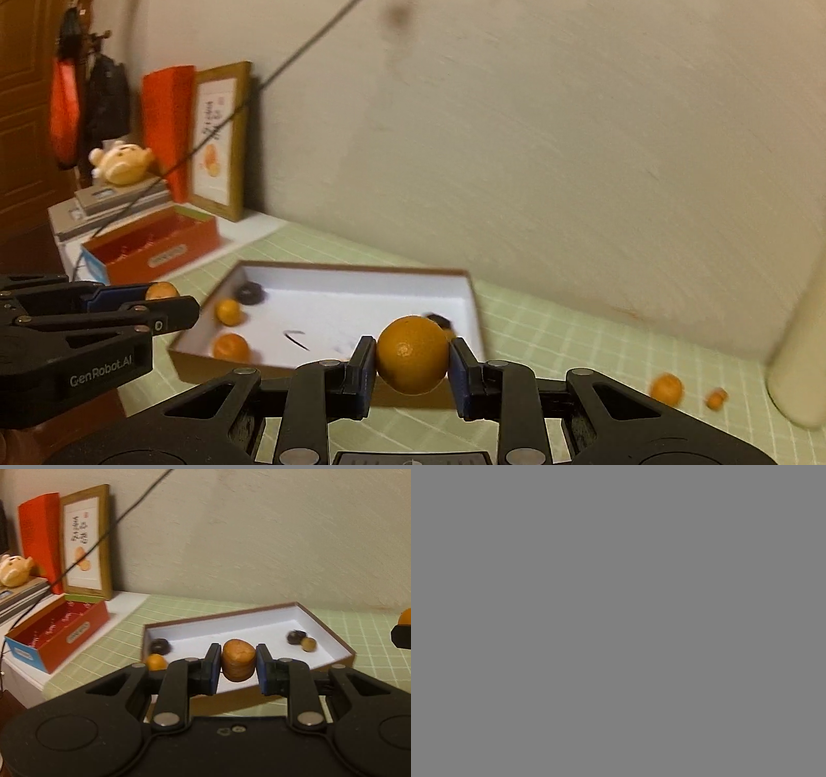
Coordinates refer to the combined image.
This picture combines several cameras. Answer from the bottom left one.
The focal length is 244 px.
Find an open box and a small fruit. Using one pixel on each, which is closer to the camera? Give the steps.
Open box: at (328, 632), depth ≈ 43.0 cm
Small fruit: at (238, 659), depth ≈ 13.4 cm
Compare the depths: 13.4 < 43.0
Closer to the camera: small fruit
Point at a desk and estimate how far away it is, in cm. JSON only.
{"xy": [382, 667], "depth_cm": 37.8}
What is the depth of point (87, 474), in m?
0.625
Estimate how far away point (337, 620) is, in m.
0.543
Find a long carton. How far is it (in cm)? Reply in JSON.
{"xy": [58, 637], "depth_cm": 38.0}
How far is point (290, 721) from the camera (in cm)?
6.1
